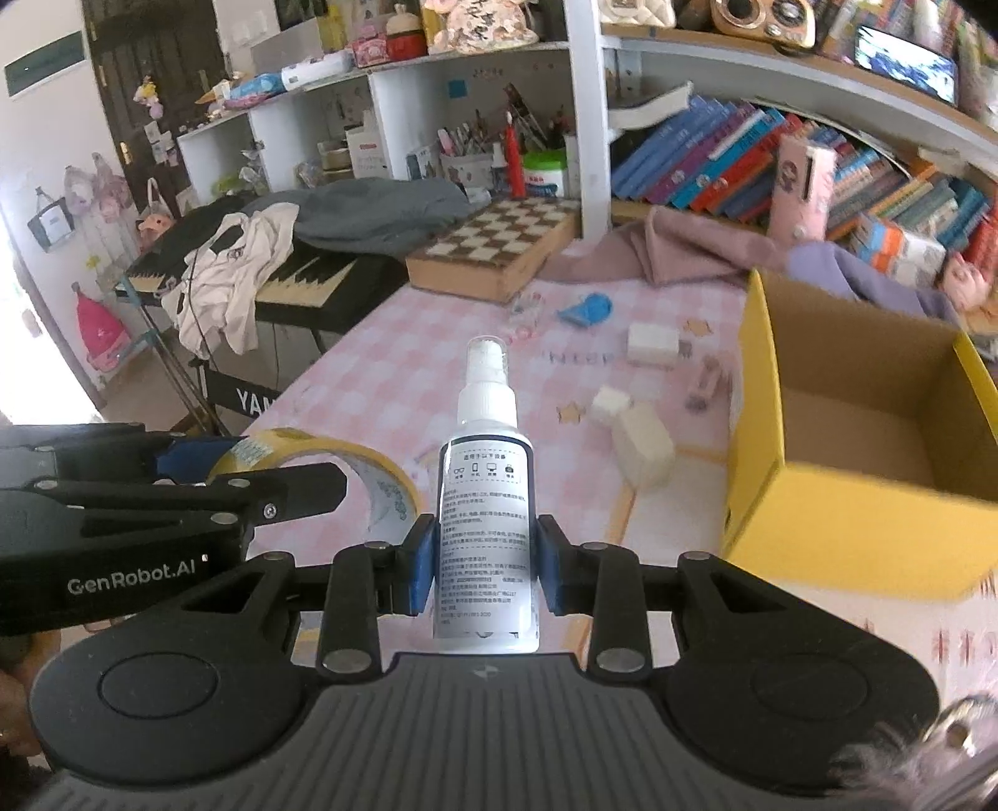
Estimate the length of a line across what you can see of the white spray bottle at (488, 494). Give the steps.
Actual span ≈ 2.8 cm
Edges: (437, 496), (534, 493)
Apparent span = sqrt((534 - 437)^2 + (496 - 493)^2) = 97 px
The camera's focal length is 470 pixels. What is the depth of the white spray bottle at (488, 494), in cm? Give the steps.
Depth = focal length * actual span / apparent span = 470 * 2.8 / 97 = 13.6 cm
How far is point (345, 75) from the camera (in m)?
0.697
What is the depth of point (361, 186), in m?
0.733
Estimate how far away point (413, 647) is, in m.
0.273
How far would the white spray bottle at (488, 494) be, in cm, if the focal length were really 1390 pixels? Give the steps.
Depth = focal length * actual span / apparent span = 1390 * 2.8 / 97 = 40.1 cm
